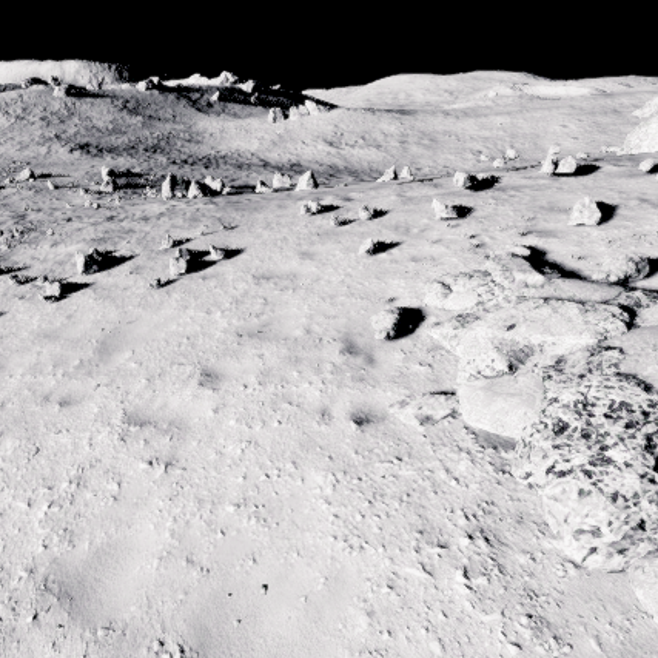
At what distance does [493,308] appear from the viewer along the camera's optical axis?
19.1 ft

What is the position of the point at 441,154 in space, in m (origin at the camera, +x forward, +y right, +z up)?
(62.08, 13.24, 20.88)

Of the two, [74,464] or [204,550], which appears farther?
[74,464]

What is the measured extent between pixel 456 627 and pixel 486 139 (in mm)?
70873

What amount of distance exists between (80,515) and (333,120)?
82.7 m

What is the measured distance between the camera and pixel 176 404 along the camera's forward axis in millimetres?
6087

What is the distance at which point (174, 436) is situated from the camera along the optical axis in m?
5.57

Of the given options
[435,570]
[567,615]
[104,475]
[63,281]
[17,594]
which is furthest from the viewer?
[63,281]

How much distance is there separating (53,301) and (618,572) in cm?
1066

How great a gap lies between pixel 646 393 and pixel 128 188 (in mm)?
42525

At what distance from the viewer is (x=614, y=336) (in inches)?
206

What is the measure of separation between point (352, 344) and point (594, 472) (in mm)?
3375

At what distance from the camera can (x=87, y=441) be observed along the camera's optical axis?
5.74m

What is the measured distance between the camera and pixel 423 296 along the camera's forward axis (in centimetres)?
747

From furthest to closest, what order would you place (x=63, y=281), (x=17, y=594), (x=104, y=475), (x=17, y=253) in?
(x=17, y=253) > (x=63, y=281) > (x=104, y=475) > (x=17, y=594)

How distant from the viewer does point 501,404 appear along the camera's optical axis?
15.4 feet

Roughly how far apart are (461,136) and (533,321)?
7024cm

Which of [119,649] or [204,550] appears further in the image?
[204,550]

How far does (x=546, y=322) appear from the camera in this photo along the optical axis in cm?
542

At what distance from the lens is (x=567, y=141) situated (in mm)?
62264

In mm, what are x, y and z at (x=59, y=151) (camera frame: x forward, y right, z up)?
(63150, -35695, 23268)

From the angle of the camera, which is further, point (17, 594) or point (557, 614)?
point (17, 594)

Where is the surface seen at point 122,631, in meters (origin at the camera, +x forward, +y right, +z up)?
(3.70, -1.66, -2.42)
